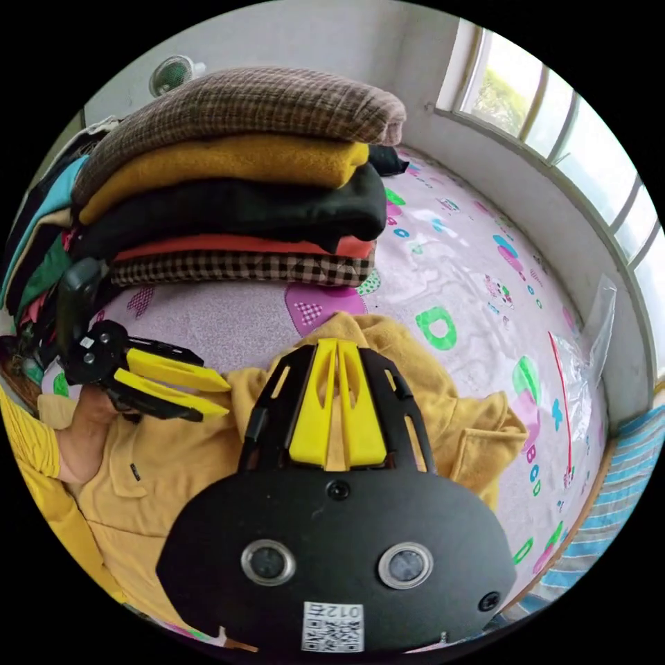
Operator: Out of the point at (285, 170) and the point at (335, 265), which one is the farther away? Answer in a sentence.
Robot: The point at (335, 265) is further.
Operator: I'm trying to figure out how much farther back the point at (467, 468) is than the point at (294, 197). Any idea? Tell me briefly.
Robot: 0.040 meters, approximately.
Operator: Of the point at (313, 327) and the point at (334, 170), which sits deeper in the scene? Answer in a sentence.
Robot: The more distant is the point at (313, 327).
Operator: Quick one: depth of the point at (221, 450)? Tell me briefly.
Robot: Roughly 0.231 meters from the viewpoint.
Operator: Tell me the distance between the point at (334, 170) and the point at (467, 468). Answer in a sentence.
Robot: It comes to 0.439 meters.
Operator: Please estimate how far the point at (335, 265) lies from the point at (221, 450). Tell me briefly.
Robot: About 0.349 meters apart.
